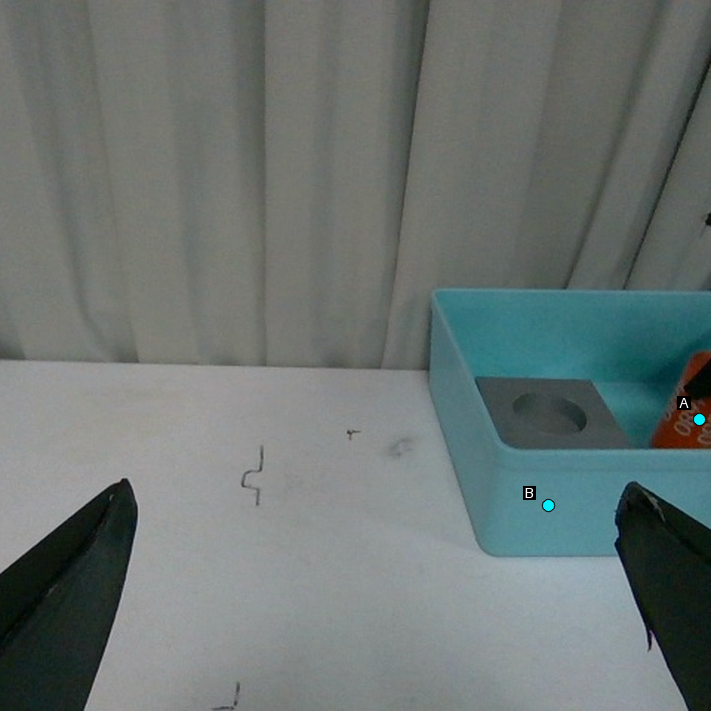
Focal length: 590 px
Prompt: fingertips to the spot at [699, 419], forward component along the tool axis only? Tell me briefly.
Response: 10.7in along the approach axis.

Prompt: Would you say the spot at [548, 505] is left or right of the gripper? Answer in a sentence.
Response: That's right.

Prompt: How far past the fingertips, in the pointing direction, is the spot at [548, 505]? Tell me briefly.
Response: 8.1in.

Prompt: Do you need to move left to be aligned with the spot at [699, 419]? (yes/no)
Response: No.

